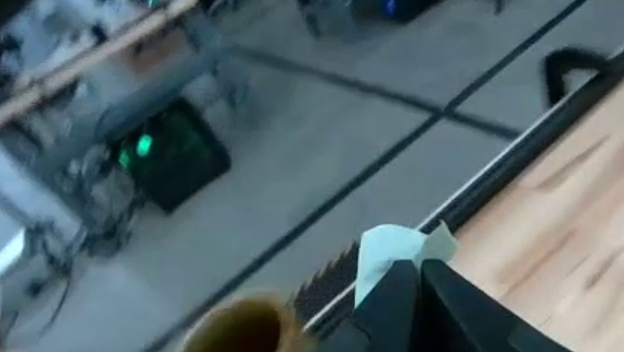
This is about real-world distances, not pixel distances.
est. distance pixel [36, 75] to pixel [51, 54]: 0.23 m
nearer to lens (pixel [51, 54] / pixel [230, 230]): pixel [230, 230]
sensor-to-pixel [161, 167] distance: 2.90 m
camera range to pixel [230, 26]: 5.33 m
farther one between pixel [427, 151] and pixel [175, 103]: pixel [175, 103]
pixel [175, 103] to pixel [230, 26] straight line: 2.74 m
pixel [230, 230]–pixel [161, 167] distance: 0.69 m
